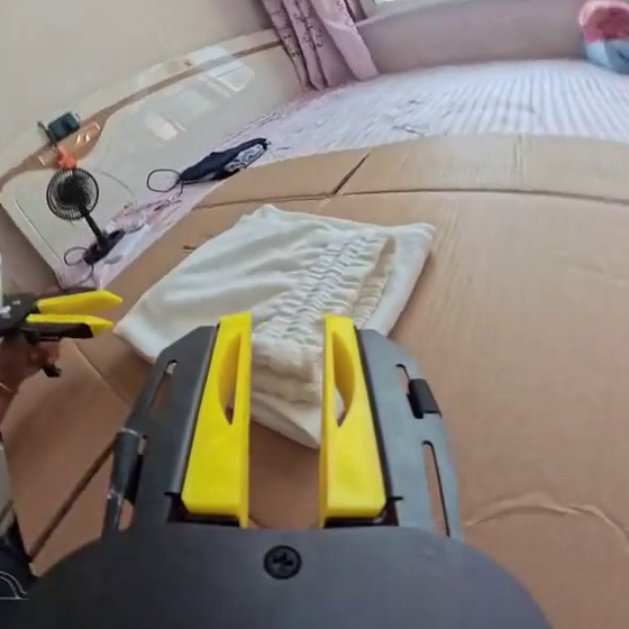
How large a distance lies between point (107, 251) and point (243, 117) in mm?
1730

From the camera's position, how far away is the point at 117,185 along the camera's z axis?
1.648 m

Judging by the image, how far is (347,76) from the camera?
8.225 ft

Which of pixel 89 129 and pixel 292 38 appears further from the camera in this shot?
pixel 292 38

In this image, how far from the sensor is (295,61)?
8.031 ft

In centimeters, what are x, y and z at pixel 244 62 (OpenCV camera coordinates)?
(-55.5, -218.7, 221.1)

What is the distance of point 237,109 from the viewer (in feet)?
7.395

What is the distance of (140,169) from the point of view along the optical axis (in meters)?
1.751

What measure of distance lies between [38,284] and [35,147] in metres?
0.828

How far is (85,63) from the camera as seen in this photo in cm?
135.4

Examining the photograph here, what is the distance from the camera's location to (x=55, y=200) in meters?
1.147

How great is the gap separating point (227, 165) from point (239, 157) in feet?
0.293

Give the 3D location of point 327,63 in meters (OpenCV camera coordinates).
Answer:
(0.170, -2.312, 2.423)

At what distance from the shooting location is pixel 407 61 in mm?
2282

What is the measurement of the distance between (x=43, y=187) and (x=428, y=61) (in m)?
3.097

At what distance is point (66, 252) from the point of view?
1.428 m

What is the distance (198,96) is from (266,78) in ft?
2.512

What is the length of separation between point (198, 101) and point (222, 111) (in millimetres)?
223

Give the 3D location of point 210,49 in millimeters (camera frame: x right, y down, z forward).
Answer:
(-791, -2168, 1981)
